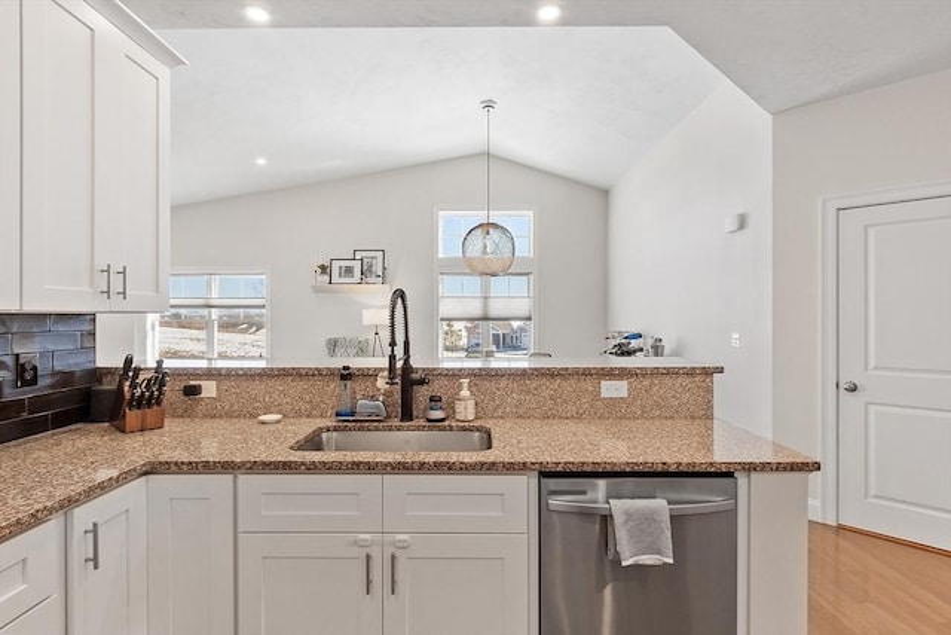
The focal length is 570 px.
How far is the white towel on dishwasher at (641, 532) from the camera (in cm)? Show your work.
Opposite edges: (642, 498), (642, 565)
Real span ≈ 18.0 cm
Span in the image = 565 - 498 = 67 px
Depth = focal length · real span / span in the image = 570 · 18.0 / 67 = 153.1 cm
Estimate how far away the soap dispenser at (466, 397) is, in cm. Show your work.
Opposite edges: (465, 378), (465, 421)
Real span ≈ 16.4 cm
Span in the image = 421 - 378 = 43 px
Depth = focal length · real span / span in the image = 570 · 16.4 / 43 = 217.4 cm
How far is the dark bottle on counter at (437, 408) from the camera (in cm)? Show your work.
Opposite edges: (436, 394), (436, 422)
Real span ≈ 10.5 cm
Span in the image = 422 - 394 = 28 px
Depth = focal length · real span / span in the image = 570 · 10.5 / 28 = 213.8 cm
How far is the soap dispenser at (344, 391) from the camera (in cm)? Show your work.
Opposite edges: (345, 365), (344, 418)
Real span ≈ 20.5 cm
Span in the image = √((345 - 344)² + (418 - 365)²) = 53 px
Depth = focal length · real span / span in the image = 570 · 20.5 / 53 = 220.5 cm
